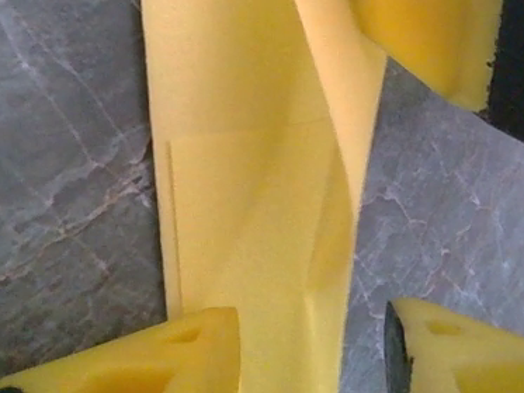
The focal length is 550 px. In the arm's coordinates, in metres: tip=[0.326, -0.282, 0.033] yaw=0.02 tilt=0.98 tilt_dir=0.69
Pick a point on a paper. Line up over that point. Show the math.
Paper: pixel (245, 68)
Going straight down, the gripper lands at: (237, 311)
Gap right in the picture ≈ 0.000 m
Gap up in the picture ≈ 0.047 m
Picture right, in the arm's axes = (cos(yaw), sin(yaw)) = (cos(0.02), sin(0.02)) = (1.000, 0.020)
Picture up, in the arm's axes = (-sin(yaw), cos(yaw)) = (-0.020, 1.000)
Move = gap right × picture right + gap up × picture up = 0.000 × (1.000, 0.020) + 0.047 × (-0.020, 1.000) = (-0.001, 0.047) m
Target = tip + move = (0.326, -0.282) + (-0.001, 0.047) = (0.325, -0.235) m
Distance to move = √((-0.001)² + 0.047²) = 0.047 m
Lined up before the move (within 0.02 m)? 0.047 ≥ 0.02, so no
